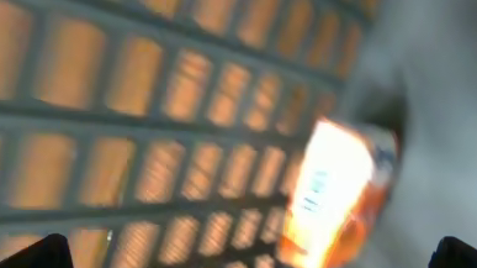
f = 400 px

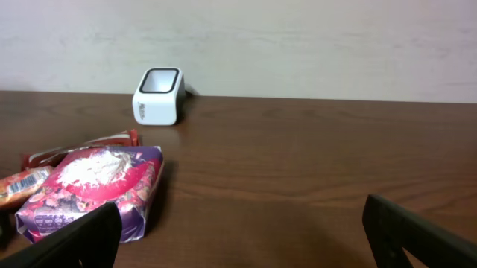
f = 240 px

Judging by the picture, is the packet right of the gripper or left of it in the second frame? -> left
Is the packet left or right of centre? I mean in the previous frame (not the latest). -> right
